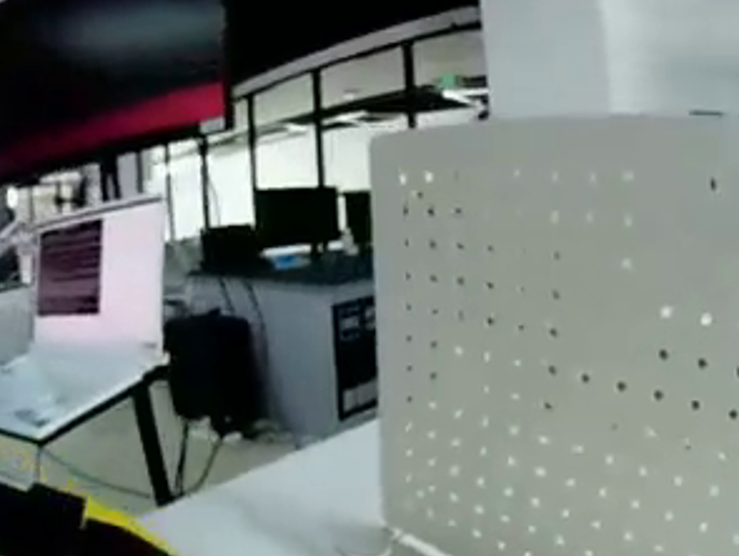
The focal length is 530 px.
By how much does the camera's distance to the spot at pixel (x=179, y=336) exceed its distance to the spot at pixel (x=48, y=6)?
1) 1.22 m 2) 2.06 m
2)

Which of the spot at pixel (x=139, y=103) or the spot at pixel (x=497, y=31) is the shorter distance from the camera?
1) the spot at pixel (x=497, y=31) 2) the spot at pixel (x=139, y=103)
2)

How much more depth does the spot at pixel (x=301, y=221) have than the spot at pixel (x=604, y=123)?
1) 1.00 m 2) 1.70 m 3) 2.87 m
3)

What's the range from the camera to the spot at pixel (x=299, y=269)?
1) 2.88 m 2) 4.88 m
1)

